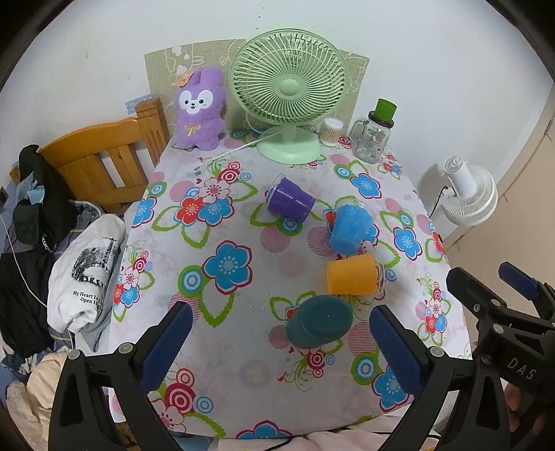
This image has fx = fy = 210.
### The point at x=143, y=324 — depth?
0.282m.

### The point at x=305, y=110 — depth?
0.351m.

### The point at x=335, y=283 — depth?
0.307m.

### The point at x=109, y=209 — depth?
0.719m.

